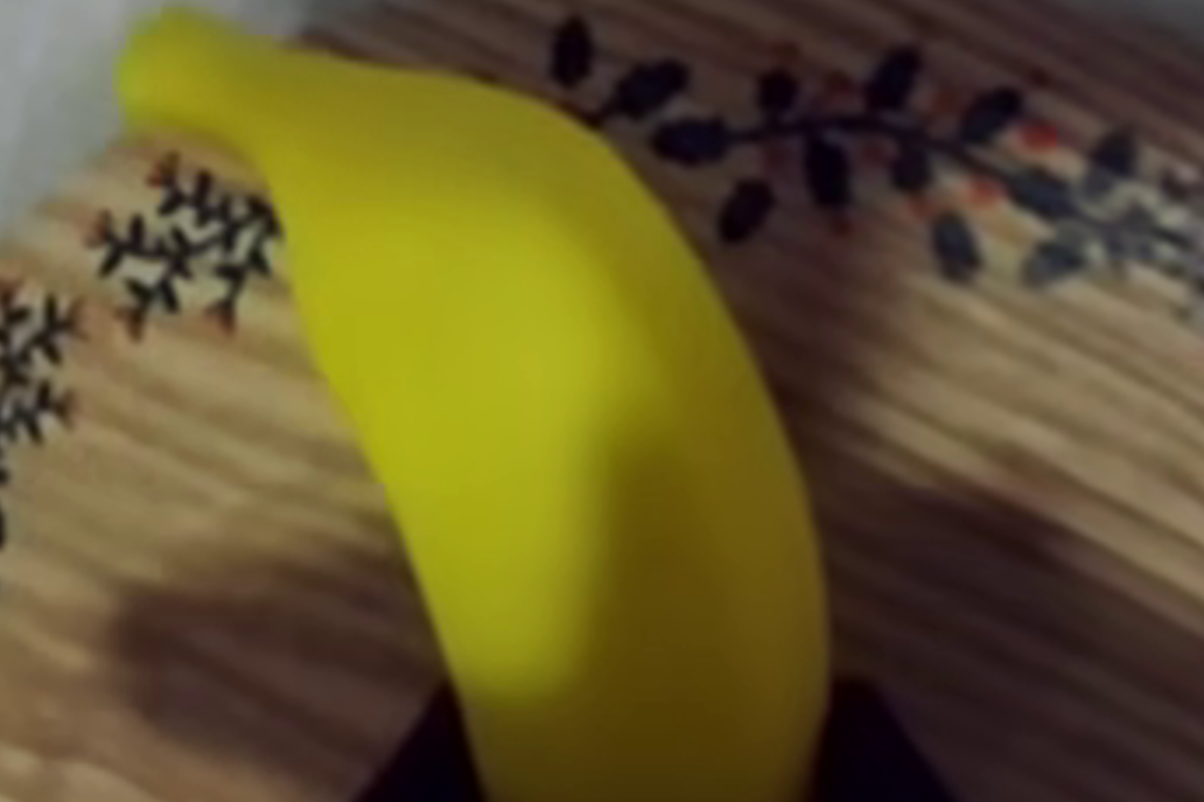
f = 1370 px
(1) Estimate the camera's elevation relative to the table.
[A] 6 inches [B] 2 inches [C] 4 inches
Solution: A
